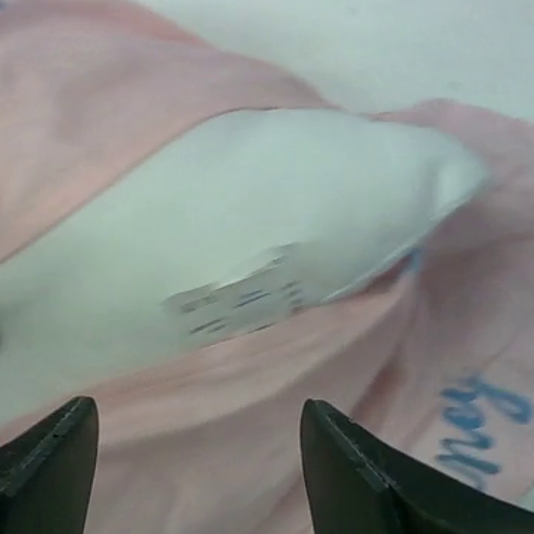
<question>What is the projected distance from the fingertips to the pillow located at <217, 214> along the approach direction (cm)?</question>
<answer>8.6 centimetres or so.</answer>
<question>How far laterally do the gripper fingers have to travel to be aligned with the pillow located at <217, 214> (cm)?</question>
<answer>1.0 centimetres to the right, roughly.</answer>
